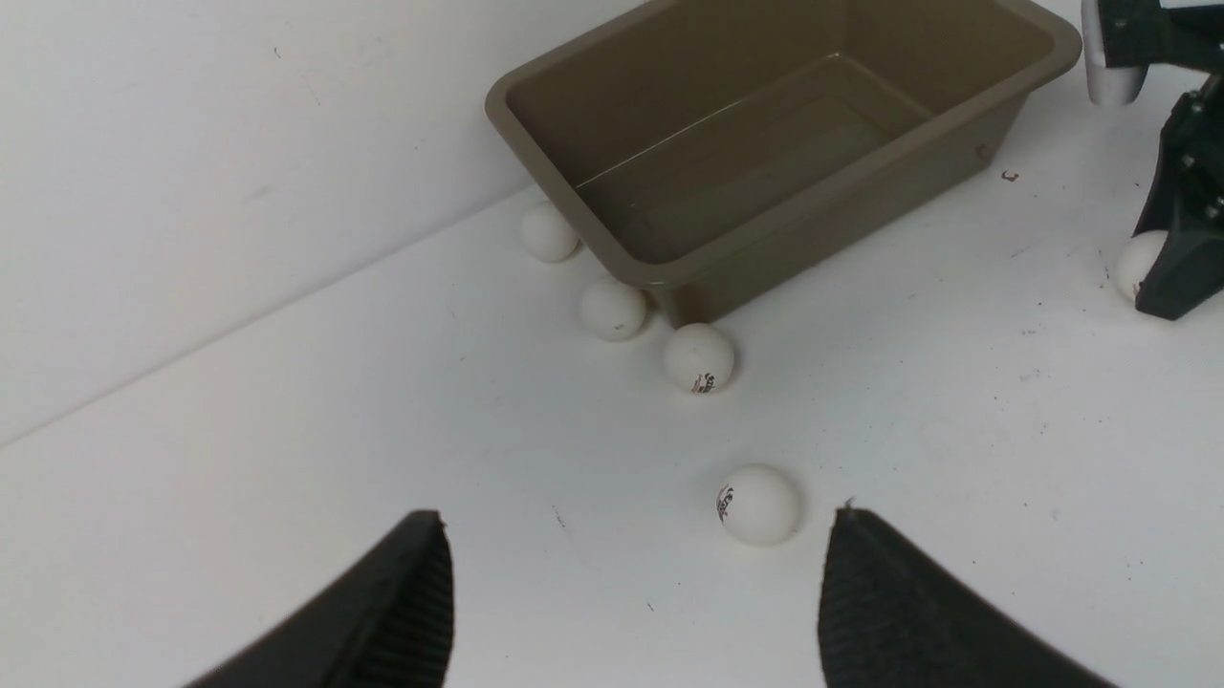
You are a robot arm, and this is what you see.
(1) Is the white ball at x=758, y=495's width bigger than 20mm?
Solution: yes
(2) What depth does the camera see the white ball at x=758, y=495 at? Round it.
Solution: That's 42cm.
